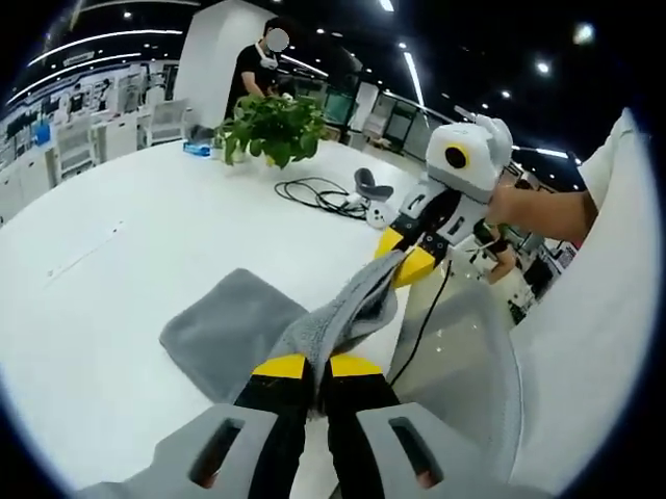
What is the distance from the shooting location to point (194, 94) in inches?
81.23

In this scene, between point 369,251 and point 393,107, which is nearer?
point 369,251

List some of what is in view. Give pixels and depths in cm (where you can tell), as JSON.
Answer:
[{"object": "leafy green potted plant", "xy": [273, 128], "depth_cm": 57.8}, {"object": "soft grey terry towel", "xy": [234, 327], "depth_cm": 28.3}, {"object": "broad white table", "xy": [114, 261]}]

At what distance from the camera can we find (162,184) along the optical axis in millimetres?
506

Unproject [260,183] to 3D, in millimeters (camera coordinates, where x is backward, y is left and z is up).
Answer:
(-658, 205, 223)

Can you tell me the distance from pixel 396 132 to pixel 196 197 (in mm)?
6233

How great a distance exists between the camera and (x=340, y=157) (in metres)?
1.241

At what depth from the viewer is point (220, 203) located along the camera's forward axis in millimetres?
512

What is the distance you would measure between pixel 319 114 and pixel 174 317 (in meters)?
0.711

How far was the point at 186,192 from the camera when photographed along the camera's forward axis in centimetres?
50.5

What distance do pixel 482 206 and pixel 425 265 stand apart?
3.80 inches

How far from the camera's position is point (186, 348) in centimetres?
23.0

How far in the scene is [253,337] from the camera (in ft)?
0.926

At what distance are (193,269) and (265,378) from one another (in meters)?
0.329

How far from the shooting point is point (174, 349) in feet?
0.722

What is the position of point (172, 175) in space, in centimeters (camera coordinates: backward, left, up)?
(-55.9, 49.8, 25.6)

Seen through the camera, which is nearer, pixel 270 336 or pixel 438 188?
pixel 438 188

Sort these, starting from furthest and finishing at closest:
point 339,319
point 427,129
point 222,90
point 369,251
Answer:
point 427,129 > point 222,90 > point 369,251 > point 339,319
